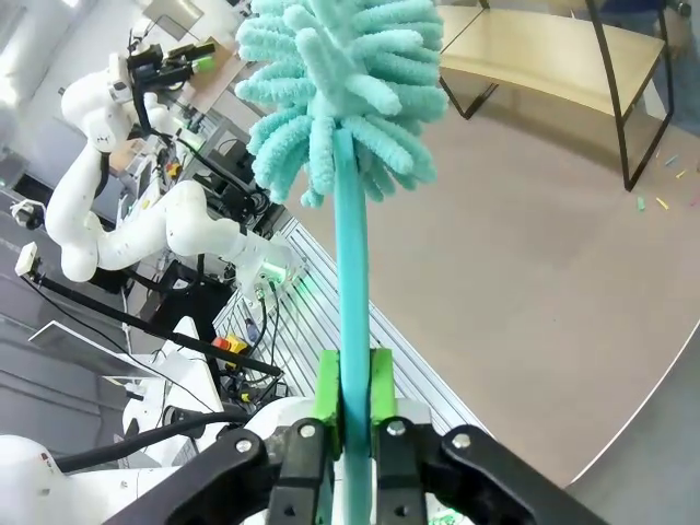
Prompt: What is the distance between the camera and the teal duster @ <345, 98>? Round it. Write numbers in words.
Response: eleven centimetres

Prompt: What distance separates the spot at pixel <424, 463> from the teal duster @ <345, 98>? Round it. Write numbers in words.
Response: ten centimetres

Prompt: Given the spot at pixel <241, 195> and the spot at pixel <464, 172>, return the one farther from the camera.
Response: the spot at pixel <241, 195>

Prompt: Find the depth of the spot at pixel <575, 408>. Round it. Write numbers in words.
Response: forty-five centimetres

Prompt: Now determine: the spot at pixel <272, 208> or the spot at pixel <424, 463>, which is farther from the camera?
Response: the spot at pixel <272, 208>

